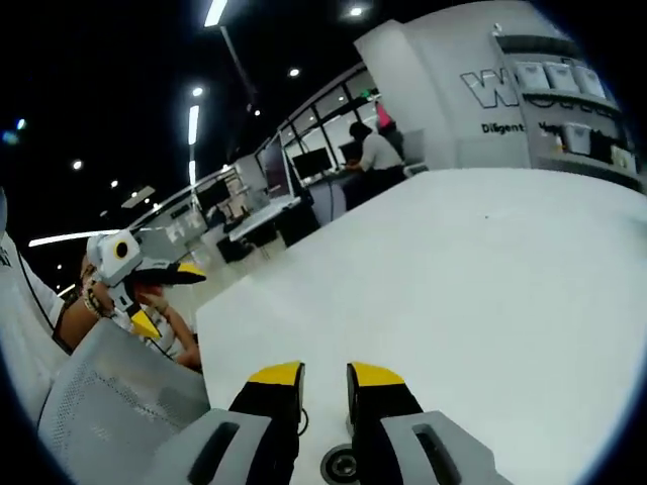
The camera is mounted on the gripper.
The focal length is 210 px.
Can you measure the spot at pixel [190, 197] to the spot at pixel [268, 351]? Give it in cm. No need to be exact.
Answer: It comes to 540 cm.
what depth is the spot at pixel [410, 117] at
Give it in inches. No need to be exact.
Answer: It's roughly 73 in from the lens.
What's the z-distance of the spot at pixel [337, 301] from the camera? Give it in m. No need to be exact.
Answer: About 0.33 m.
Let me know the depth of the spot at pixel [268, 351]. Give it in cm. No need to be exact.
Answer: I'd say 28 cm.
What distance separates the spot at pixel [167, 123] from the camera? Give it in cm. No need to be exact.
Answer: 203 cm, roughly.
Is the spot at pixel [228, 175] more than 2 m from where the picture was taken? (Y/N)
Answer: Y
